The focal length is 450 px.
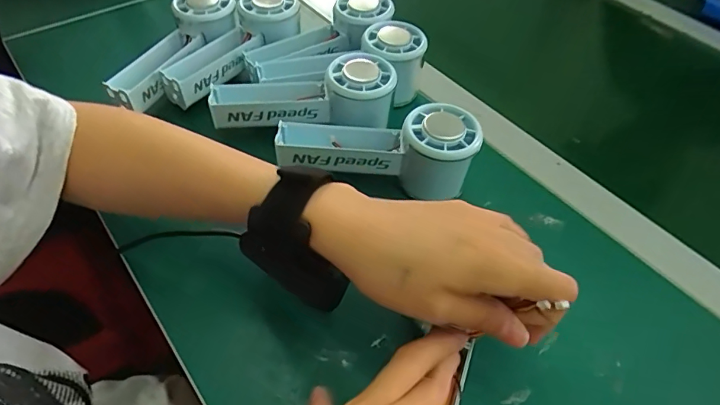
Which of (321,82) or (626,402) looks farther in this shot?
(321,82)

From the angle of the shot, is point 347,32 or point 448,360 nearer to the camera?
point 448,360

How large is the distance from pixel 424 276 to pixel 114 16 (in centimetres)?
50.4

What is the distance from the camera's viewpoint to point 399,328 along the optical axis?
291 millimetres

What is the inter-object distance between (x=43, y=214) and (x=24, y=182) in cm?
2.2

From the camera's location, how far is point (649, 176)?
1356mm

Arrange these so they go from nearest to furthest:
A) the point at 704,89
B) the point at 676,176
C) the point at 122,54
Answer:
the point at 122,54 → the point at 704,89 → the point at 676,176

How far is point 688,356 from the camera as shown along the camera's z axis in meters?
0.292

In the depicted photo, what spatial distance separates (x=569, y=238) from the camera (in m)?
0.342

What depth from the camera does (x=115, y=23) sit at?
0.523 meters

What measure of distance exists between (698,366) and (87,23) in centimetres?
66.5

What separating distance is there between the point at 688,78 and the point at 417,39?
34.65 inches

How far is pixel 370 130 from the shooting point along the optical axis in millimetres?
351

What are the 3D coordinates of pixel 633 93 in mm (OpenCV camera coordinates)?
(663, -263, 1094)

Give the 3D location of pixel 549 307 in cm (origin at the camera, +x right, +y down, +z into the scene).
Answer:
(9.0, 5.0, 21.4)

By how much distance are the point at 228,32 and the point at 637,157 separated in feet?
4.248

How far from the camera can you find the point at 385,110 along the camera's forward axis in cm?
38.8

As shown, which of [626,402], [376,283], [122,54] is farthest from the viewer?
[122,54]

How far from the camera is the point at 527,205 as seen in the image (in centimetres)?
37.0

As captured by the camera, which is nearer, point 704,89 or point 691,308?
point 691,308

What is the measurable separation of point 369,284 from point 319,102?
196 mm

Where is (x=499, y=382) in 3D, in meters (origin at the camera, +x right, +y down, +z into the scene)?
(0.086, 0.110, 0.277)

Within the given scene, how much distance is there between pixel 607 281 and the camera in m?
0.322
